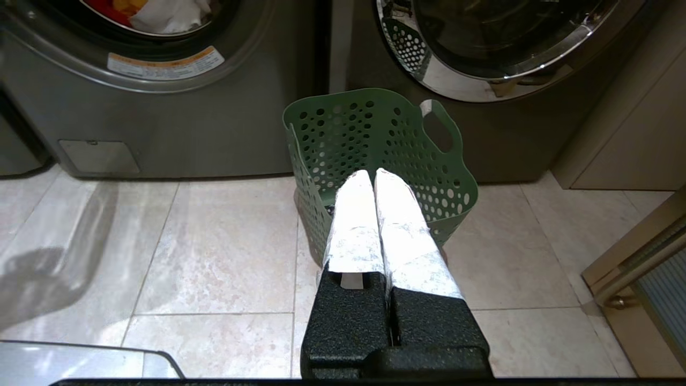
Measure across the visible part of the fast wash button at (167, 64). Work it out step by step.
Real size ≈ 24.6 cm
Endpoints: (108, 68), (224, 61)
Apparent size = √((224 − 108)² + (68 − 61)²) = 116 px
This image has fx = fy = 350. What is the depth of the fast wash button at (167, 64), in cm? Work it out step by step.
Depth = focal length × real size / apparent size = 350 × 24.6 / 116 = 74.2 cm
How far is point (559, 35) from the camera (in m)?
0.714
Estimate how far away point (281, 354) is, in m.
0.679
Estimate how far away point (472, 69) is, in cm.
74.2
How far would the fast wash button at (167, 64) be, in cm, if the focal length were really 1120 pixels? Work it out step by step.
Depth = focal length × real size / apparent size = 1120 × 24.6 / 116 = 237.5 cm
